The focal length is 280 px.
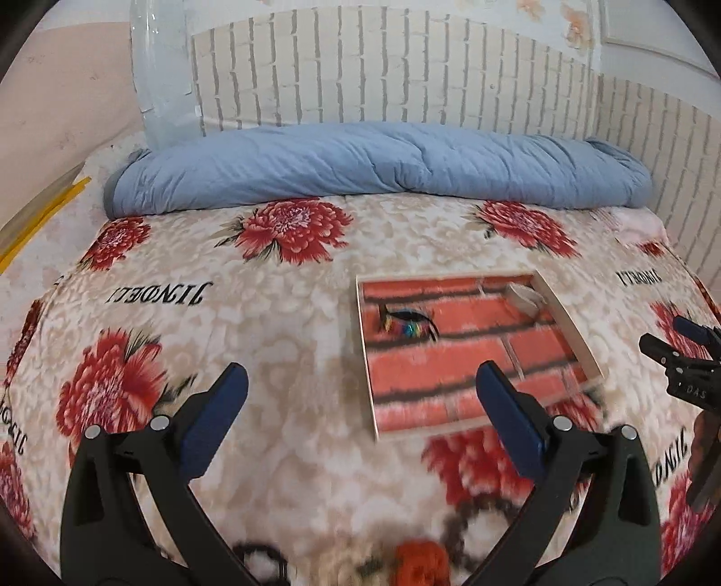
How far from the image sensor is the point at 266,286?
17.29 inches

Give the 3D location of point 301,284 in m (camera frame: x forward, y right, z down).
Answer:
(0.444, -0.096, -0.004)

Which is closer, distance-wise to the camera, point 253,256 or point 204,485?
point 204,485

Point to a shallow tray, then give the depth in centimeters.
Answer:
(569, 327), 34.8 centimeters

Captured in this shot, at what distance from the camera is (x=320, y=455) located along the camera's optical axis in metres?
0.247

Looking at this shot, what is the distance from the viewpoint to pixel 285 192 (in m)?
0.659

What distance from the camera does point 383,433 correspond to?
0.270m

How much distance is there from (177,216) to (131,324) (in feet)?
1.370

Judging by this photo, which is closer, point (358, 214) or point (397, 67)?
point (358, 214)

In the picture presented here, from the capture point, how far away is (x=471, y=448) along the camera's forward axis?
250mm

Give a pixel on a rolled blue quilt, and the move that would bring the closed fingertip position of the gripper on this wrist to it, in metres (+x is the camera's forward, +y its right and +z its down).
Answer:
(374, 167), offset (0.520, 0.036, -0.333)

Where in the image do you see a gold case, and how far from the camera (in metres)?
(525,298), 0.394 metres

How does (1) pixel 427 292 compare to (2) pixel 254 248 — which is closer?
(1) pixel 427 292

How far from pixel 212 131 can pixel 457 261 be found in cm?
105.0

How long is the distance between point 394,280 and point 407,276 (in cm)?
2.1

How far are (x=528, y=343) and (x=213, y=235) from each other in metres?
0.659

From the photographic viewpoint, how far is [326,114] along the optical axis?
35.71 inches

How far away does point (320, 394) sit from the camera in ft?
0.991

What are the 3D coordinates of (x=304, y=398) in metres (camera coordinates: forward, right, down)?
(0.296, -0.063, 0.127)

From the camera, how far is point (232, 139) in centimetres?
69.8
